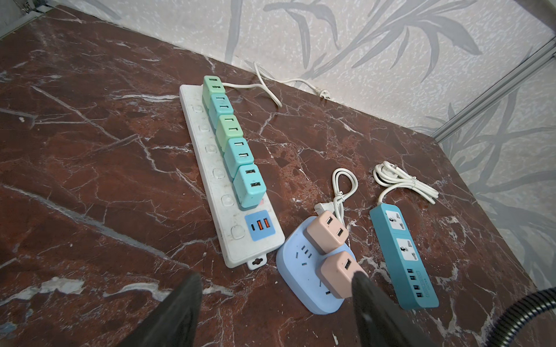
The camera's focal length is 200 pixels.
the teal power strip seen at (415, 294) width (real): 5.7 centimeters
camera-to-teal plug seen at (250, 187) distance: 23.2 centimeters
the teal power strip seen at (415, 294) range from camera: 29.0 centimeters
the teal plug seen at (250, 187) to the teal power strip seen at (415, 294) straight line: 29.0 centimeters
